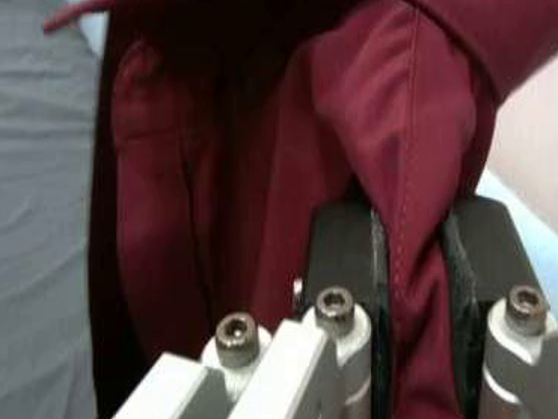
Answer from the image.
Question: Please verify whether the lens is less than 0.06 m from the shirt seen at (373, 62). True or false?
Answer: False.

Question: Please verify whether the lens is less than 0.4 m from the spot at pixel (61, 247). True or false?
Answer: False.

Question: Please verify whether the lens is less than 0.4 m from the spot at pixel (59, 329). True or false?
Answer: False.

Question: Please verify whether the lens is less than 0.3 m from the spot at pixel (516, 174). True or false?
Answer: False.

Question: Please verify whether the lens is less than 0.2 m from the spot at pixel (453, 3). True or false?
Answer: True.

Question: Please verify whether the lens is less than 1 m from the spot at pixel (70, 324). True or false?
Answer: True.

